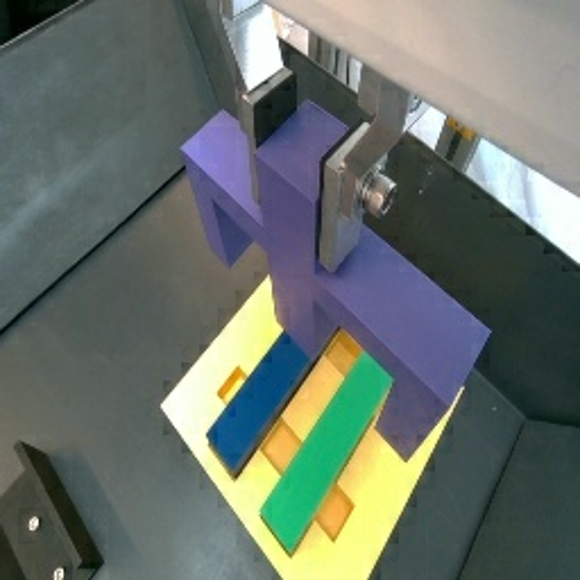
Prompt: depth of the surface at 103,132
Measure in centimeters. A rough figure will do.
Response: 50 cm

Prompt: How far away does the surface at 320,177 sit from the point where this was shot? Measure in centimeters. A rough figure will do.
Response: 12 cm

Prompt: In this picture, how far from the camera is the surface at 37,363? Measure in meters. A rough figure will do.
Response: 0.44 m

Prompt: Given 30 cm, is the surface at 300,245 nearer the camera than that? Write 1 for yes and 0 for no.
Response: 1

